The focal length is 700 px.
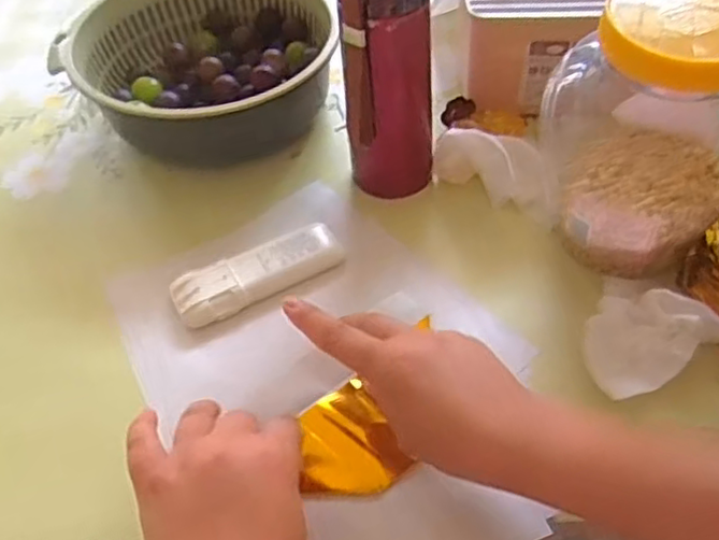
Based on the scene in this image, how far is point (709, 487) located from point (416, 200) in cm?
32.5

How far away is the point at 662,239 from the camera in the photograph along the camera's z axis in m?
0.47

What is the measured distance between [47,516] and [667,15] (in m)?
0.48

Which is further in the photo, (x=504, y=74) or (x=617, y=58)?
(x=504, y=74)

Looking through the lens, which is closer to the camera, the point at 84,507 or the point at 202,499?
the point at 202,499

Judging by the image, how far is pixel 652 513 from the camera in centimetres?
34.7

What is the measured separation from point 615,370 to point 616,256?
84 millimetres

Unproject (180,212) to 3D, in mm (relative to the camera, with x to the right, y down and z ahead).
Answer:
(-145, -47, 594)

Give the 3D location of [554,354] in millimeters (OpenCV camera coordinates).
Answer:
(134, 58, 470)

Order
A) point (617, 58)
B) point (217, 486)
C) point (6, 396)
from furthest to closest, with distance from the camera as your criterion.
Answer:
point (6, 396) > point (617, 58) > point (217, 486)

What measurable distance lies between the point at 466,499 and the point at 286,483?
113 mm

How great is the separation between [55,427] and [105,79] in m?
0.34

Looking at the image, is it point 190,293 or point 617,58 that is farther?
point 190,293

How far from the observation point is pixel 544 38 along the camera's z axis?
23.02 inches

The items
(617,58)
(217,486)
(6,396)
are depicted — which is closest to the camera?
(217,486)

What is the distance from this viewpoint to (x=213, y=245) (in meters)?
0.56

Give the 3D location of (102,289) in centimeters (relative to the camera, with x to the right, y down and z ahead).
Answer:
(-18.8, 1.5, 54.1)

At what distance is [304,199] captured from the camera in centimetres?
59.2

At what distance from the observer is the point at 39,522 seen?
44.2 centimetres

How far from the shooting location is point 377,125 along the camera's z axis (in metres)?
0.53

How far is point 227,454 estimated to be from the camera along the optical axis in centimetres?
35.7

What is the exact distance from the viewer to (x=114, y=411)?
48.0cm
